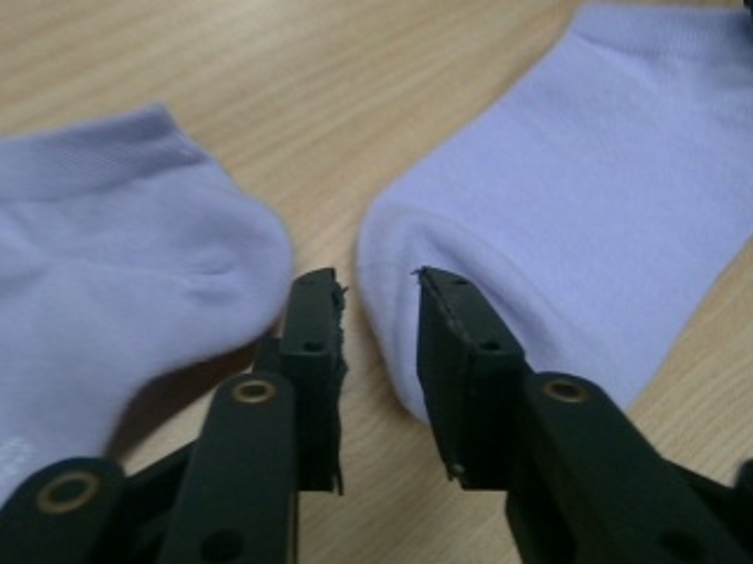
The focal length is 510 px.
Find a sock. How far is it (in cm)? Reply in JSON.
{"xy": [594, 198], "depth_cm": 13.8}
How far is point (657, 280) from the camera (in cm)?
13.6
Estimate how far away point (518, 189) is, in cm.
13.8
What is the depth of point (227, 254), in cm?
12.7
